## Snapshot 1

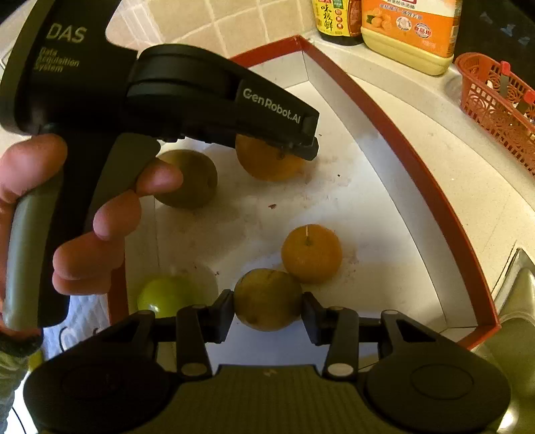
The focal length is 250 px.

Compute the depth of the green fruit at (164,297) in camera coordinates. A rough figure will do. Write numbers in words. Sixteen centimetres.
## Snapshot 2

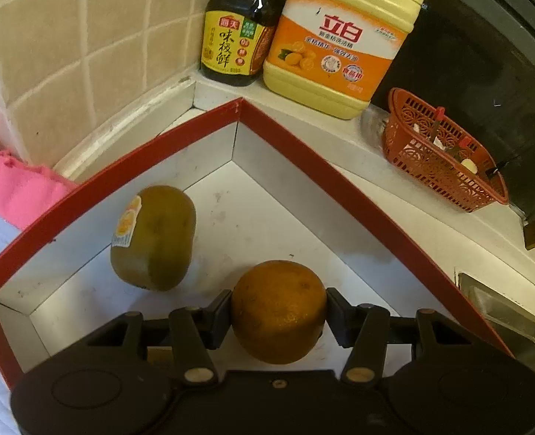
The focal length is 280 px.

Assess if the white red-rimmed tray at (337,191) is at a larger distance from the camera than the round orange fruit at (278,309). Yes.
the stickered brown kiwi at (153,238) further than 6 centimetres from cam Yes.
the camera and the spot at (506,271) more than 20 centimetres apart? Yes.
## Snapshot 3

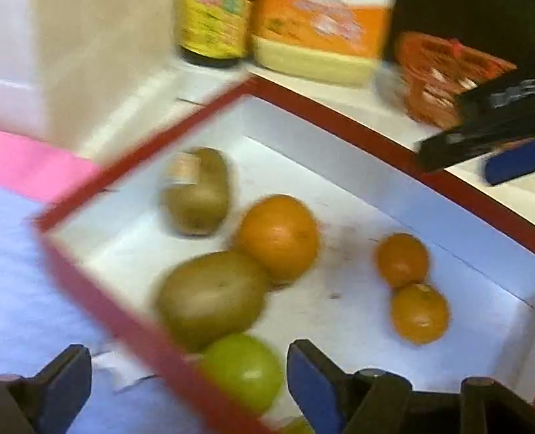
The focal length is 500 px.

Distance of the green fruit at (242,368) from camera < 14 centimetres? No.
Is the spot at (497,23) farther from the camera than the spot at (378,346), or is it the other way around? The spot at (497,23).
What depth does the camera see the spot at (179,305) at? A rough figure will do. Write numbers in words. Twenty-six centimetres.
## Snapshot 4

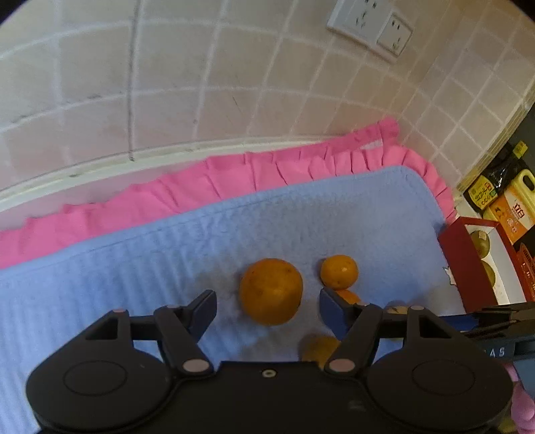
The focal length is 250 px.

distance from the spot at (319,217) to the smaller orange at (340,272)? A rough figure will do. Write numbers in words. Nine centimetres.
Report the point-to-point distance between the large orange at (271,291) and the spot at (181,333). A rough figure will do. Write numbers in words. Eleven centimetres.
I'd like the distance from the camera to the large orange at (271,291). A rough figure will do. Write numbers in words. Eighteen centimetres.
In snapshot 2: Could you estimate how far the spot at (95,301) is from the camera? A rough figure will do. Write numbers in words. Thirteen centimetres.
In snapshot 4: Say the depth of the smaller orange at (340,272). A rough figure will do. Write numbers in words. Twenty-three centimetres.
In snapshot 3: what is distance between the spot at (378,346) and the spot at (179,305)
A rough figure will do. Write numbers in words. Thirteen centimetres.
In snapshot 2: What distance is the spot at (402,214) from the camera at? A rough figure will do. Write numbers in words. Thirty-one centimetres.
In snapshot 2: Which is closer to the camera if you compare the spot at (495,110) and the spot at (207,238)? The spot at (207,238).
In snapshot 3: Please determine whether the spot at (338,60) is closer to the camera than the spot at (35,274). No.
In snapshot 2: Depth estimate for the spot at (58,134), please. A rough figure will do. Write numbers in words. Sixteen centimetres.
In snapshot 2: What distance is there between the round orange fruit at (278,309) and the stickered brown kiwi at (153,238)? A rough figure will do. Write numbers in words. Seven centimetres.
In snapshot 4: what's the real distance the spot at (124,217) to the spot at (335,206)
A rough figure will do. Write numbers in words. Twenty-six centimetres.
